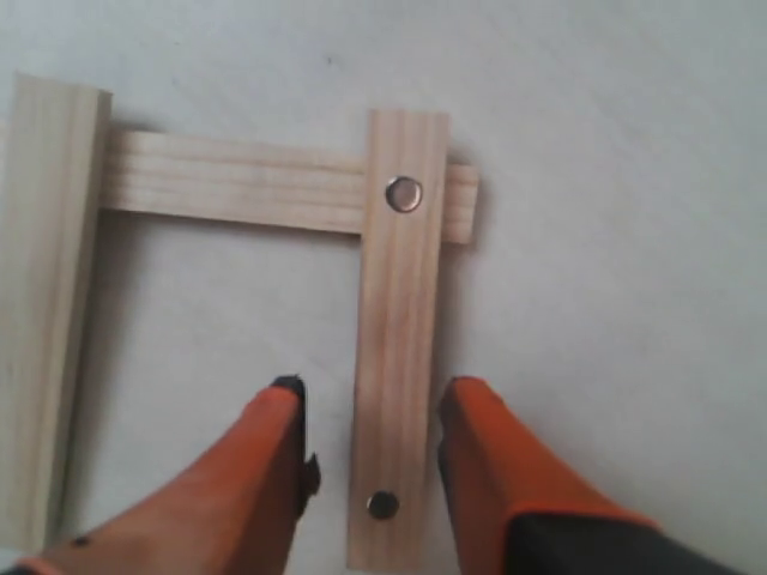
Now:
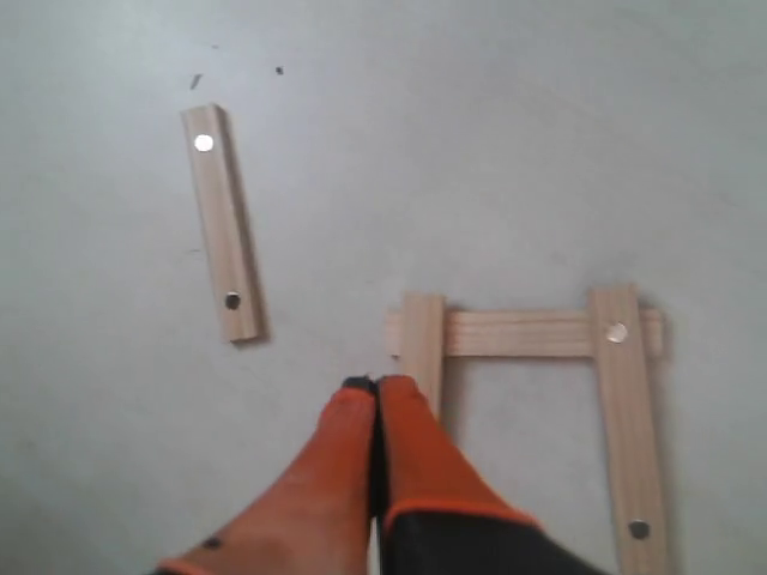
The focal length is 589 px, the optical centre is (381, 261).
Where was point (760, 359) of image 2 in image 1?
[600, 264]
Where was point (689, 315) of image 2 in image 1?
[516, 185]
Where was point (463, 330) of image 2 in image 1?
[141, 165]
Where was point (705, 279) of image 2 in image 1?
[549, 129]
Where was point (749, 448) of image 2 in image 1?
[560, 392]
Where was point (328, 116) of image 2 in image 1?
out of view
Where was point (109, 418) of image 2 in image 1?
out of view
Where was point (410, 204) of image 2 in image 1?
out of view
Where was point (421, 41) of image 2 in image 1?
out of view
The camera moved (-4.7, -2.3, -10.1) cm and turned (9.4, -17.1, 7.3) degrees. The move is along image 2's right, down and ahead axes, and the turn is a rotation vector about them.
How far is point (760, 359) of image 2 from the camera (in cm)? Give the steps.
Same point in image 1: (600, 264)
Lens distortion: small
With the camera's turn undone = (600, 264) rotated by (-9.4, 17.1, -7.3) degrees = (842, 325)
Disparity in x = 842 − 760 = 82 px
Pixels from centre = 842 − 381 = 461 px
Depth = (focal length × move right − pixels from centre × move ahead) ÷ disparity = (589 × (-4.7) − 461 × (-10.1)) ÷ 82 = (-2768.3 − (-4656.1)) ÷ 82 = 1887.8 ÷ 82 = 23.0 cm
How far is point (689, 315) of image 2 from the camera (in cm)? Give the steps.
Same point in image 1: (516, 185)
Lens distortion: small
With the camera's turn undone = (516, 185) rotated by (-9.4, 17.1, -7.3) degrees = (712, 249)
Disparity in y = 249 − 315 = -66 px
Pixels from centre = 249 − 261 = -12 px
Depth = (focal length × move down − pixels from centre × move ahead) ÷ disparity = (589 × (-2.3) − (-12) × (-10.1)) ÷ (-66) = (-1354.7 − 121.2) ÷ (-66) = -1475.9 ÷ (-66) = 22.4 cm
